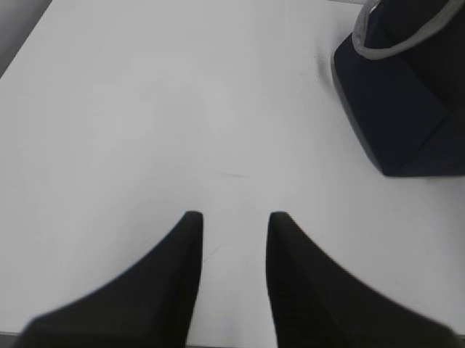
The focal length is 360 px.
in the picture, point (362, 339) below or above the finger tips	below
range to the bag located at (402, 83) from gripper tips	35.5 centimeters
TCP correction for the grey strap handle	right: 17.4 centimeters, then up: 4.7 centimeters
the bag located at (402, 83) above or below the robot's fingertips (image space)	above
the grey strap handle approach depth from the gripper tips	32.0 centimeters
